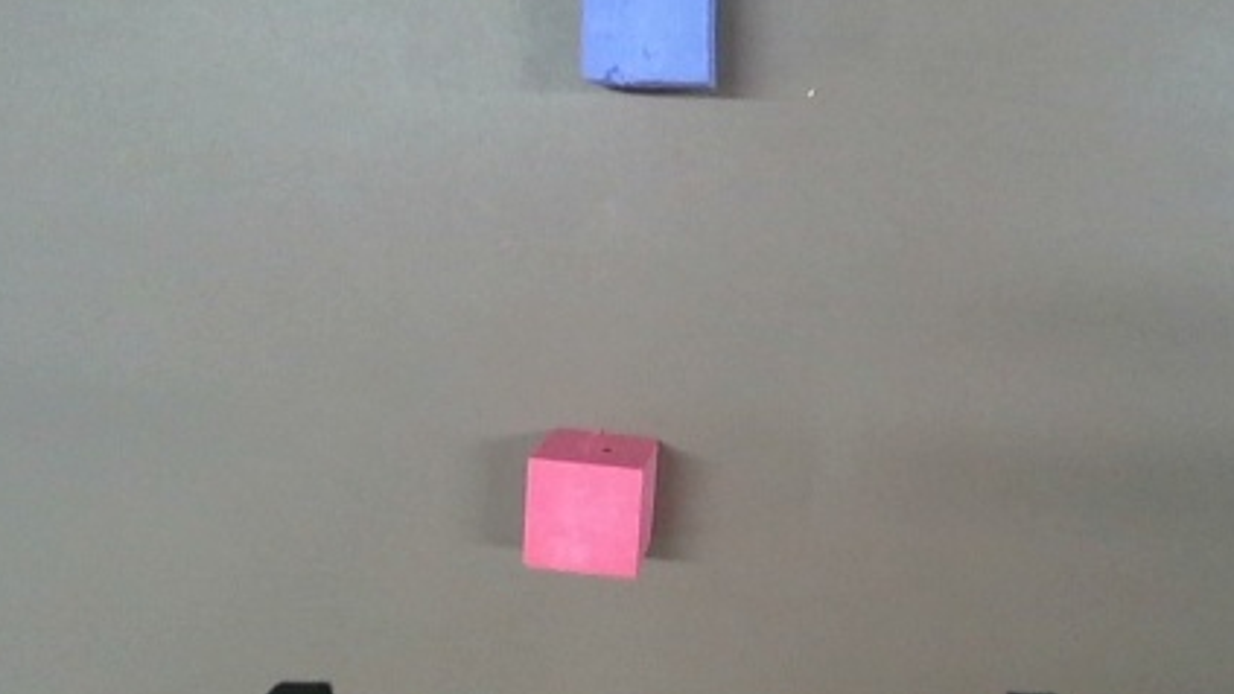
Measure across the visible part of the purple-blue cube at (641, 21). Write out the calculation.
True size ≈ 6.1 cm
Edges: (584, 21), (713, 21)
Size in the image = 713 − 584 = 129 px
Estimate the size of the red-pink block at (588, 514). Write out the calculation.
True size ≈ 7.6 cm
Edges: (583, 574), (596, 431)
Size in the image = √((596 − 583)² + (574 − 431)²) = 144 px
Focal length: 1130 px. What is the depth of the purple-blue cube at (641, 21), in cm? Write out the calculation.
Depth = focal length × true size ÷ size in the image = 1130 × 6.1 ÷ 129 = 53.4 cm
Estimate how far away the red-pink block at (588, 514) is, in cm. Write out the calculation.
Depth = focal length × true size ÷ size in the image = 1130 × 7.6 ÷ 144 = 59.6 cm
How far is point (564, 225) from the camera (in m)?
0.616
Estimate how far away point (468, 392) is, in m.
0.633
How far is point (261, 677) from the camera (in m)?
0.667
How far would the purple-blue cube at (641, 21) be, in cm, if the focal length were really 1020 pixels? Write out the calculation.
Depth = focal length × true size ÷ size in the image = 1020 × 6.1 ÷ 129 = 48.2 cm
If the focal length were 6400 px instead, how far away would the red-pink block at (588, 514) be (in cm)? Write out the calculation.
Depth = focal length × true size ÷ size in the image = 6400 × 7.6 ÷ 144 = 337.8 cm
